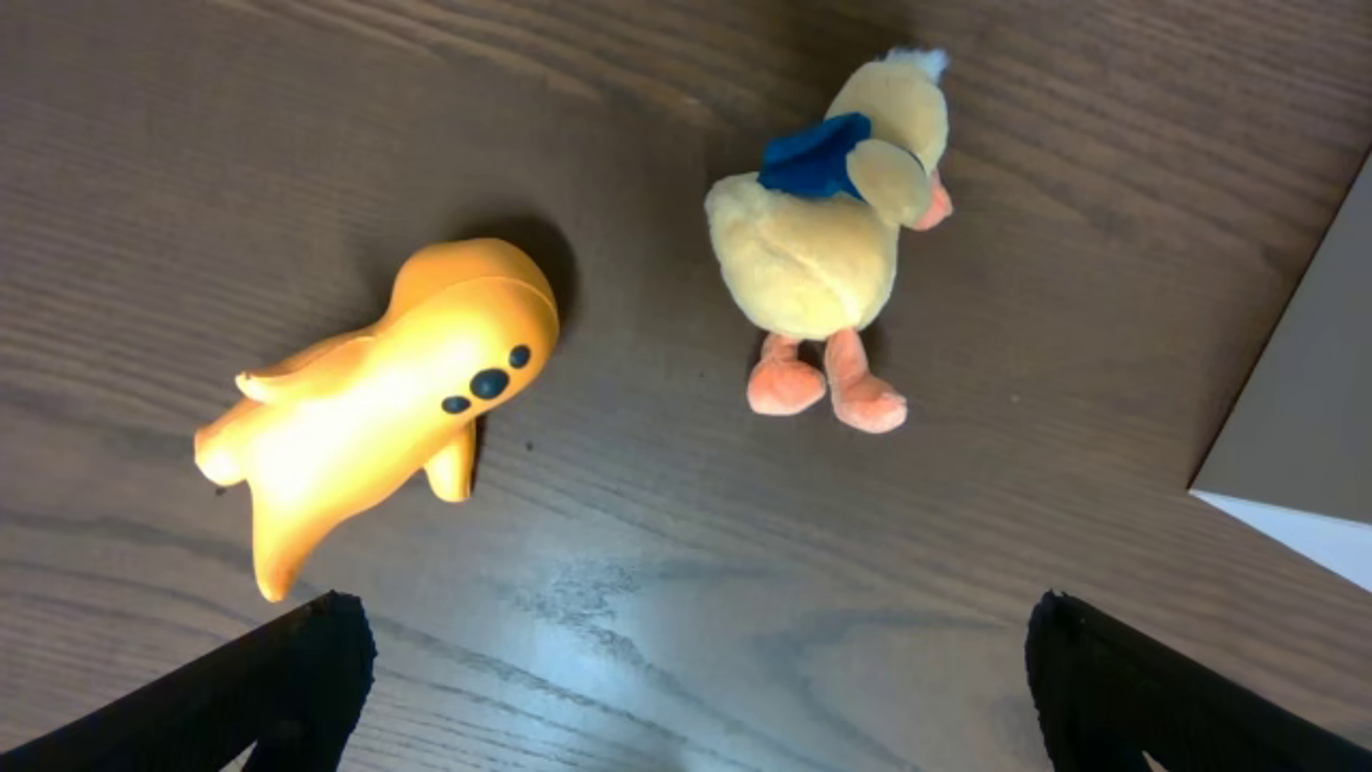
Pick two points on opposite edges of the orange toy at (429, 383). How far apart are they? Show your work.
True size ~ 12.8 cm
Edges: (253, 504), (552, 299)
Size in pixels = sqrt((552 - 253)**2 + (504 - 299)**2) = 363 px
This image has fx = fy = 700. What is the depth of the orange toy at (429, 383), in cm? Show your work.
Depth = focal length * true size / size in pixels = 700 * 12.8 / 363 = 24.7 cm
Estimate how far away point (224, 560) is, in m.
0.302
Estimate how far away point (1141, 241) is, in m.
0.307
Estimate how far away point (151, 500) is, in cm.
30.2
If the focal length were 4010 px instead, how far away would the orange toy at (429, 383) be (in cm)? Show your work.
Depth = focal length * true size / size in pixels = 4010 * 12.8 / 363 = 141.4 cm
